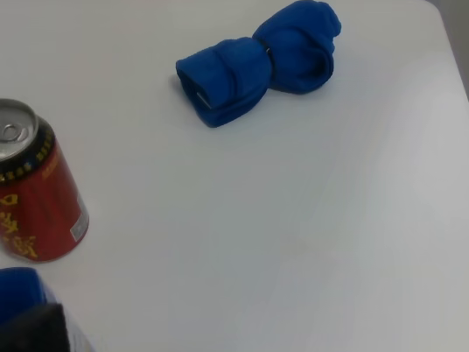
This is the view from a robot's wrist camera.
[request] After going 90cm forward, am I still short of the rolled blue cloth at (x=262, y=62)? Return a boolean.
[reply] False
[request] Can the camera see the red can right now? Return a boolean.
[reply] True
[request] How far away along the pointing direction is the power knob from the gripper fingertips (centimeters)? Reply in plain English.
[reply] I don't see any power knob in this image.
